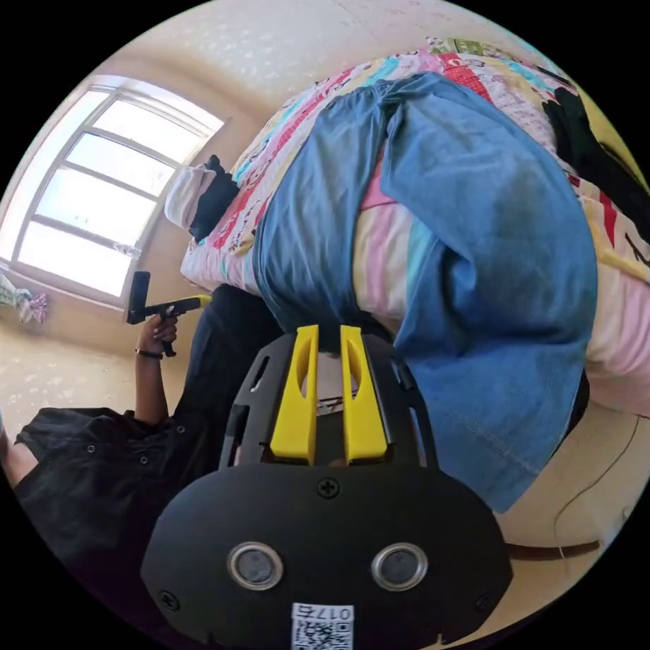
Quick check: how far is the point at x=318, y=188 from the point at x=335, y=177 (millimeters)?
35
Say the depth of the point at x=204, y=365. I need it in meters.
0.411
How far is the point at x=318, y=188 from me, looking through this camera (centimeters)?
29.3
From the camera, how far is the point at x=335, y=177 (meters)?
0.280
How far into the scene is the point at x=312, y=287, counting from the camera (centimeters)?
30.3
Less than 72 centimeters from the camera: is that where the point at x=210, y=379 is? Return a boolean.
true
